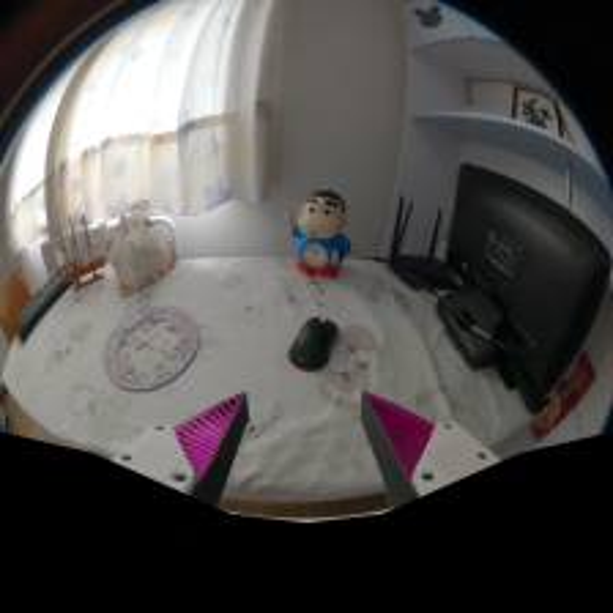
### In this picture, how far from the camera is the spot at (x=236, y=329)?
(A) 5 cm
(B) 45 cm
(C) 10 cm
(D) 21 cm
(B)

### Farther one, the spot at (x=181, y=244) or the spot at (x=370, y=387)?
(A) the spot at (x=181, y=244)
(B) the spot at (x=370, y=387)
(A)

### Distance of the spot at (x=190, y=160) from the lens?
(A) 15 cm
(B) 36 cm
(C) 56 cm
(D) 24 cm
(C)

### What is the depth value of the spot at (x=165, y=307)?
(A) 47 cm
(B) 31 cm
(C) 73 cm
(A)

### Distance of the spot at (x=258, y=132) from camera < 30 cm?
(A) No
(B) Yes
(A)

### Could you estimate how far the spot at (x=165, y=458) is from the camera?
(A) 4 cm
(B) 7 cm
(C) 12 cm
(B)

